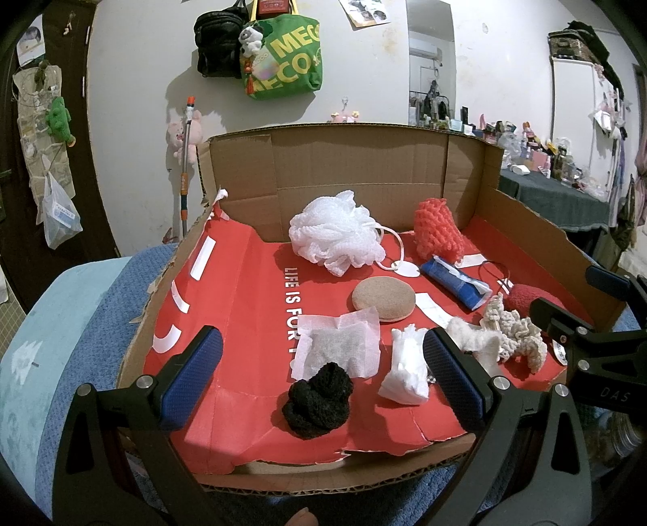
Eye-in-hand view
Tell me the depth offset from the white bath pouf located at (335, 236) to the spot at (256, 164). (in metres) Leave out the unit. Answer: 0.035
Which one's nearer, the cardboard box located at (348, 170) or the black knit ball located at (318, 399)? Answer: black knit ball
Find the real distance, not the image one, between the tan round sponge located at (383, 298) and the cardboard box located at (348, 170). (in metres) Leave out the unit. Answer: 0.149
